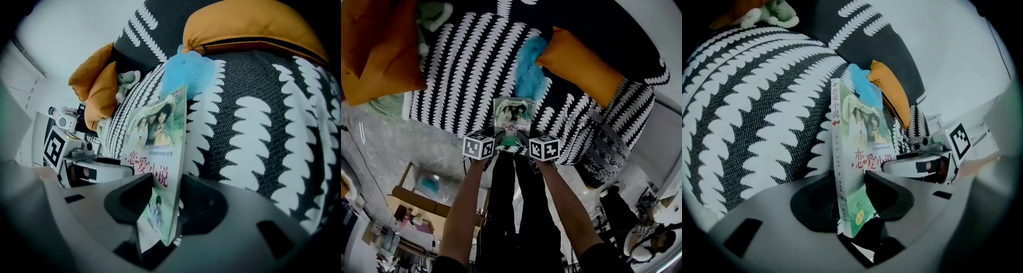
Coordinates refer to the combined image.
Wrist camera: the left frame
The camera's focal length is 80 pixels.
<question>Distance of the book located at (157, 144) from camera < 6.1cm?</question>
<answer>No.</answer>
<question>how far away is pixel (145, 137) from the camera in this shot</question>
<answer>13.1cm.</answer>
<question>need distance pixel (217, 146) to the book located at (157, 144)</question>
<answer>8.0cm.</answer>
